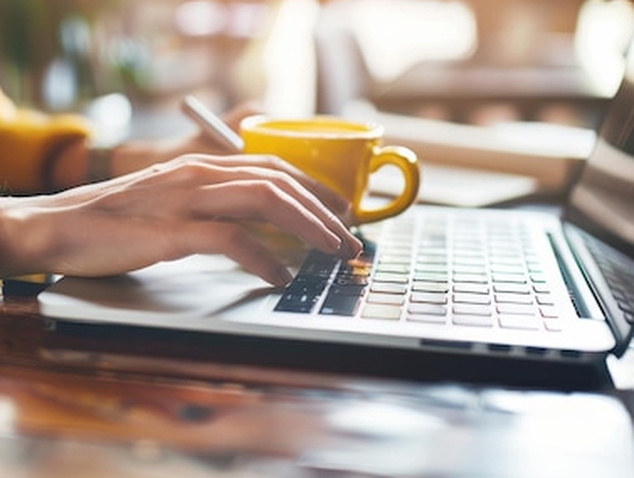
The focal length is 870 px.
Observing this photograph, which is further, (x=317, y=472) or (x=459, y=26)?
(x=459, y=26)

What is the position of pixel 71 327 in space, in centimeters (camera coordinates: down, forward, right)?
(5, 49, -14)

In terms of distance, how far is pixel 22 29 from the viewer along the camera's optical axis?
1.79 metres

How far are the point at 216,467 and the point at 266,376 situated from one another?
0.32 ft

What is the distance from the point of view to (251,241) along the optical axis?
1.70ft

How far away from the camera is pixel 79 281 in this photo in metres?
0.52

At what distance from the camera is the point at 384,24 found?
585 centimetres

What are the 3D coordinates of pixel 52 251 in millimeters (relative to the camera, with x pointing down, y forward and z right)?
(8, 524, -163)

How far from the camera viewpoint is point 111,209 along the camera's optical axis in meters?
0.54

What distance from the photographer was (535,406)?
0.42 metres

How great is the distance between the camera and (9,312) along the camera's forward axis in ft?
1.74

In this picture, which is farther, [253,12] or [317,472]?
[253,12]

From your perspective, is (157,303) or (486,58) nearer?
(157,303)

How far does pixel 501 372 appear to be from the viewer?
1.49 ft

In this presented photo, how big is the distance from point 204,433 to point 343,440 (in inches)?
2.3

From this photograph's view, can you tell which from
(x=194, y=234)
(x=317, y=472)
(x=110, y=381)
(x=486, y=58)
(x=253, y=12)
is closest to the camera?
(x=317, y=472)

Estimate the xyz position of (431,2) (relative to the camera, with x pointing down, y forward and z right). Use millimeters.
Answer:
(-1067, 3920, 514)

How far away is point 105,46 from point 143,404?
186cm

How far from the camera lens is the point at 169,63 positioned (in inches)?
185

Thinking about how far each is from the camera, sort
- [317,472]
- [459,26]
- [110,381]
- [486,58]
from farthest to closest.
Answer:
[459,26]
[486,58]
[110,381]
[317,472]

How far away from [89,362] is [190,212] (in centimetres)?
12

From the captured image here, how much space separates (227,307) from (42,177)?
556mm

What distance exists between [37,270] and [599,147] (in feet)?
1.73
